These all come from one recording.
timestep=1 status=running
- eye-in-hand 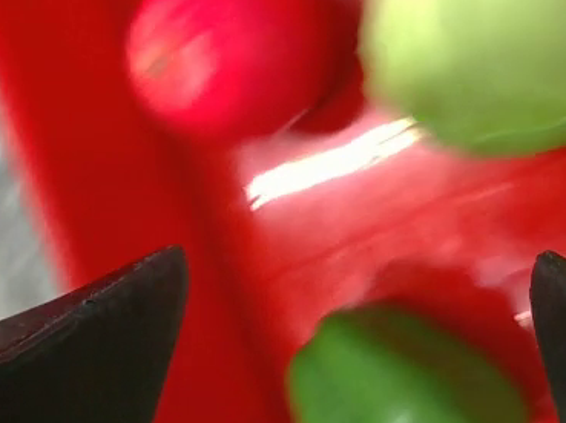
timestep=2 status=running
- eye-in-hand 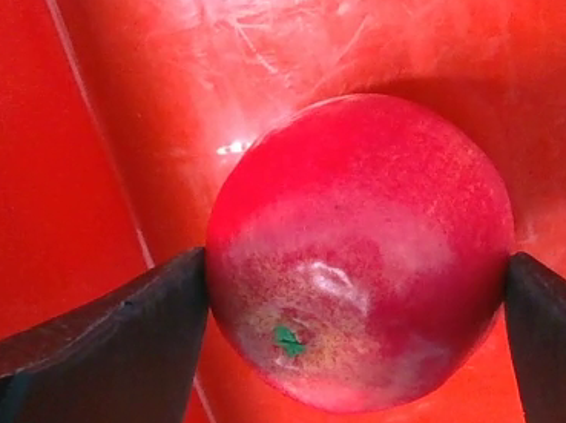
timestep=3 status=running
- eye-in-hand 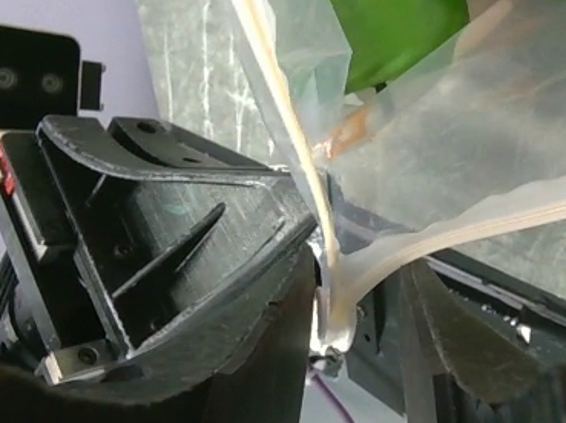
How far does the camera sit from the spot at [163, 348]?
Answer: Around 9.2 cm
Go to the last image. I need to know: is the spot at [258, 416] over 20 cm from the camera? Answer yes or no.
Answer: No
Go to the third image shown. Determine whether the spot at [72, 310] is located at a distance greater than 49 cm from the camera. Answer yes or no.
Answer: No
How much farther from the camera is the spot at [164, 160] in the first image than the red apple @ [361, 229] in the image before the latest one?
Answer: 20.9 cm
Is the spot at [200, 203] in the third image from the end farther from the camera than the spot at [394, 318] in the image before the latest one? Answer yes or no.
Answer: Yes
